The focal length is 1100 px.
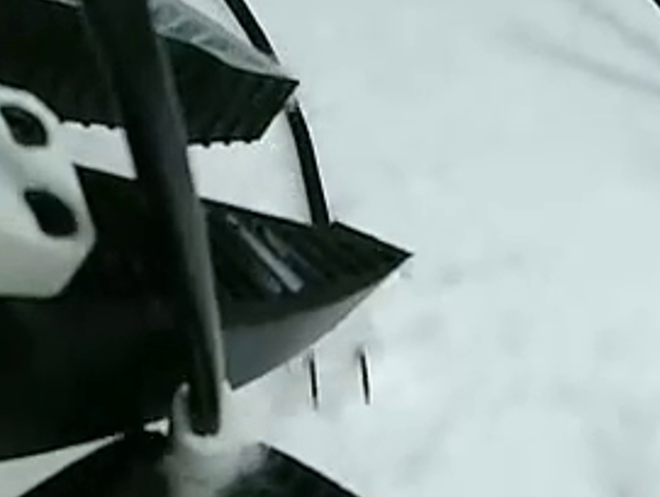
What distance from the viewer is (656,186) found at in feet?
1.072

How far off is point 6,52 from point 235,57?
0.105 feet

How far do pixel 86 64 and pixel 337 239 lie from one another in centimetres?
3.8

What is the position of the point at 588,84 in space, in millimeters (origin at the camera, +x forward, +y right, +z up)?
(351, 80, 51)

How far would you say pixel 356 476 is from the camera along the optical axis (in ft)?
0.872

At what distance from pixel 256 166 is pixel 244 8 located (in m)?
0.064

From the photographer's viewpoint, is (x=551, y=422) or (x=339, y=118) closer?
(x=551, y=422)

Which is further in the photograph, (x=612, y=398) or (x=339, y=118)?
(x=339, y=118)

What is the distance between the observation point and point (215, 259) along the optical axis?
0.118m

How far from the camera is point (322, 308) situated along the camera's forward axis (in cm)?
12.7

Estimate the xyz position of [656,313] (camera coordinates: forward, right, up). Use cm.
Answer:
(29.9, 8.7, -1.7)

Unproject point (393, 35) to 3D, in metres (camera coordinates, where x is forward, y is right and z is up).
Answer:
(0.362, 0.020, 0.069)

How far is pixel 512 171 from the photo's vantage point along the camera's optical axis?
32.8 centimetres

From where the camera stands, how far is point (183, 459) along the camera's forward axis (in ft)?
0.400

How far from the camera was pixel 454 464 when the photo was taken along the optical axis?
0.269 meters

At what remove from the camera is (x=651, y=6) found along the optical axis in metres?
0.374

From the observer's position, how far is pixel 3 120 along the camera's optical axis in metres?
0.096

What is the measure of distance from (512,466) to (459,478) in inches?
0.54

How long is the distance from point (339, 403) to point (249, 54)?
14.4 centimetres
